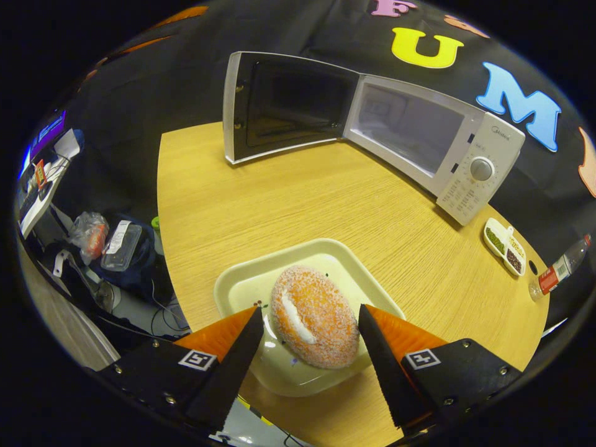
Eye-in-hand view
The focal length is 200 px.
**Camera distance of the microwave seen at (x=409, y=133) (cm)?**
34 cm, roughly.

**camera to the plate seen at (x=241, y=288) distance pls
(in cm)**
Looks like 18 cm.

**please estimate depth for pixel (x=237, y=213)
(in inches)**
10 in.

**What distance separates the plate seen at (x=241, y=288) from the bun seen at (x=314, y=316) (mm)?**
Around 87 mm, point to point.

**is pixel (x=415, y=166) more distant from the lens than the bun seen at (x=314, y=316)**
Yes

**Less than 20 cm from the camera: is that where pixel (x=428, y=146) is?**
No

